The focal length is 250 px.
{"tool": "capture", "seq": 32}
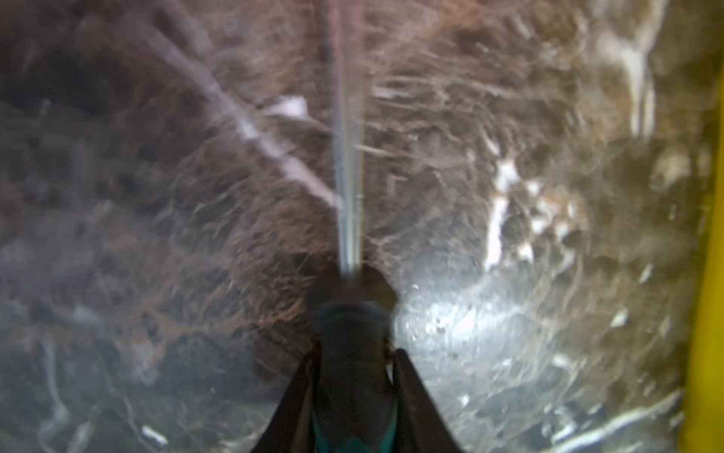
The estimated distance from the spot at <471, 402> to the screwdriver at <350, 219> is 8.5 cm.
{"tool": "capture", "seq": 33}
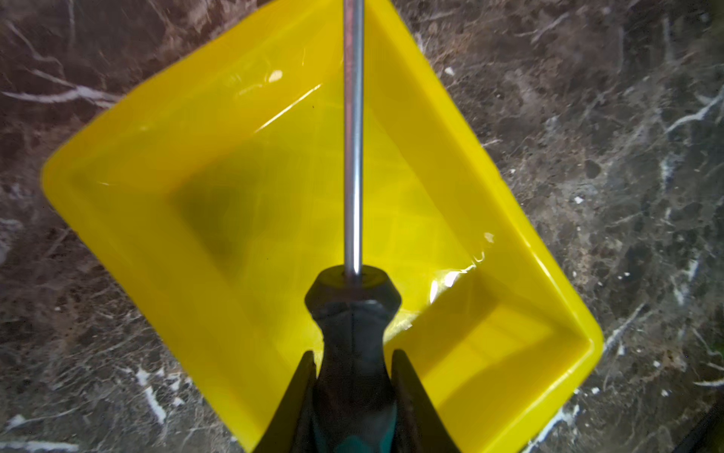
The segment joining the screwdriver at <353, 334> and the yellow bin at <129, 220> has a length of 12.3 cm.
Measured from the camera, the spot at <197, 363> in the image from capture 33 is 10.6 cm away.
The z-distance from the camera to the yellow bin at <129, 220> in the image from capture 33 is 12.1 cm.
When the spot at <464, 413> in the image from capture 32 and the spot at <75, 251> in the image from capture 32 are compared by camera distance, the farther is the spot at <464, 413> in the image from capture 32.
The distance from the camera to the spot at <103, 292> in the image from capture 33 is 17.5 cm.
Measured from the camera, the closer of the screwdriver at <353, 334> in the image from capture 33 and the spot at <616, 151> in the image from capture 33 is the screwdriver at <353, 334> in the image from capture 33.
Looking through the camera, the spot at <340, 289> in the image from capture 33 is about 7.5 cm away.
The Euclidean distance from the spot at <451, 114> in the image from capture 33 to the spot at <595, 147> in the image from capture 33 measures 20.6 cm.
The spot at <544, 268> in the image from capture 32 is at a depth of 9.5 cm.
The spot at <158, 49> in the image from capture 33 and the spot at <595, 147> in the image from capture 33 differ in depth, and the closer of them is the spot at <158, 49> in the image from capture 33.
